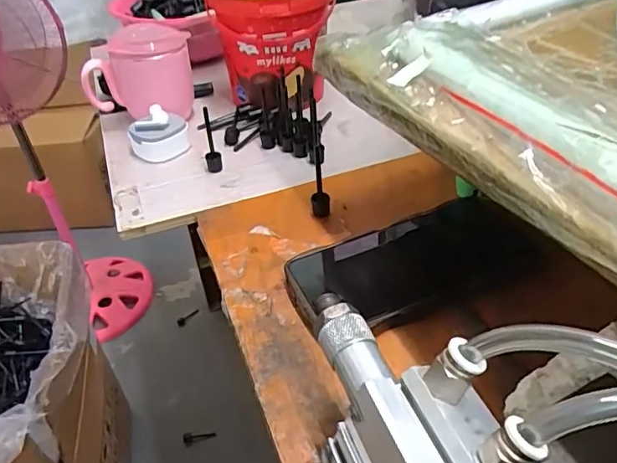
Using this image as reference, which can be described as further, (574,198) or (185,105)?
(185,105)

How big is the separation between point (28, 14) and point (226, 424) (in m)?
0.86

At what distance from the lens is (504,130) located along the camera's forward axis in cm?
23.4

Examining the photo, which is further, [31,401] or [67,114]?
[67,114]

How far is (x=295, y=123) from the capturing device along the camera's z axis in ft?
1.72

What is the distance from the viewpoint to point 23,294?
845mm

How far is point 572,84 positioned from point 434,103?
0.233 feet

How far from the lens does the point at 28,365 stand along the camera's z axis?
0.79 meters

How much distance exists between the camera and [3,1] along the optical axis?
0.87 m

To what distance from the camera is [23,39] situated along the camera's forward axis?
0.97 metres

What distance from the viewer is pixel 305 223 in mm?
417

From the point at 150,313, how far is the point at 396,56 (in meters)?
1.15

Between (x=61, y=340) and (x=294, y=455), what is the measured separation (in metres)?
0.51

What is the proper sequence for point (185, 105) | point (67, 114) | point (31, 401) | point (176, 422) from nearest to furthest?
point (185, 105) < point (31, 401) < point (176, 422) < point (67, 114)

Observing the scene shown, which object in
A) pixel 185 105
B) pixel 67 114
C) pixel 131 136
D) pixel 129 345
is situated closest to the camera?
pixel 131 136

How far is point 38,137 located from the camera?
1.47 m

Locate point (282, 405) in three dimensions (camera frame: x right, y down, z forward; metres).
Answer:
(-0.015, 0.097, 0.294)

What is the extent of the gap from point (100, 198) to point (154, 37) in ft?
3.75

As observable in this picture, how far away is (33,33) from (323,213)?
0.83 m

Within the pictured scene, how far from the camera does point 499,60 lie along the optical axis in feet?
0.92

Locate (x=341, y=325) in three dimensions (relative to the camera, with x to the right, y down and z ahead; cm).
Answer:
(1.5, 4.3, 24.0)

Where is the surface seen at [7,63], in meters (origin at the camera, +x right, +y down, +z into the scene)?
(-0.553, -0.308, 0.920)
